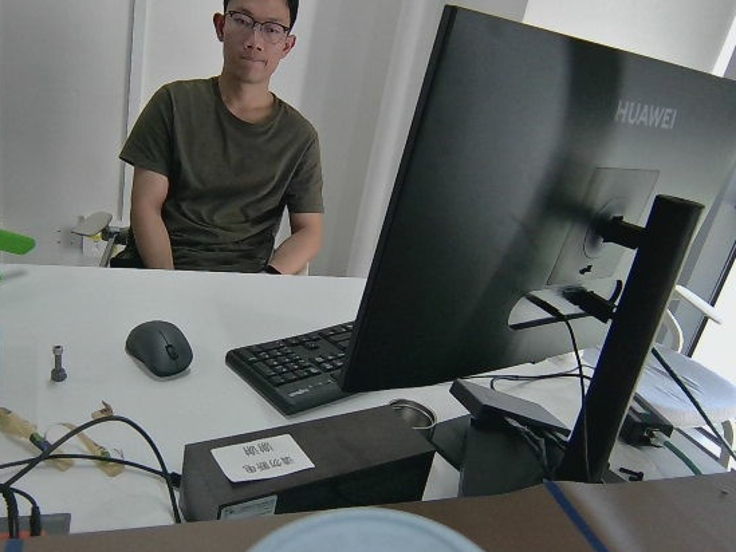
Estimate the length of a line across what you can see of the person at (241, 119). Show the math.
True size ≈ 42.5 cm
Opposite edges: (140, 116), (310, 122)
Size in pixels = √((310 - 140)² + (122 - 116)²) = 170 px
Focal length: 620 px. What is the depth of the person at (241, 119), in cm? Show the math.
Distance from the camera = focal length · true size / size in pixels = 620 · 42.5 / 170 = 155.0 cm
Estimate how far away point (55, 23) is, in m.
1.933
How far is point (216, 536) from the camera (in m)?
0.409
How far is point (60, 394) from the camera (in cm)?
69.5
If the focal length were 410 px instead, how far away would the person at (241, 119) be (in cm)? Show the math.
Distance from the camera = focal length · true size / size in pixels = 410 · 42.5 / 170 = 102.5 cm
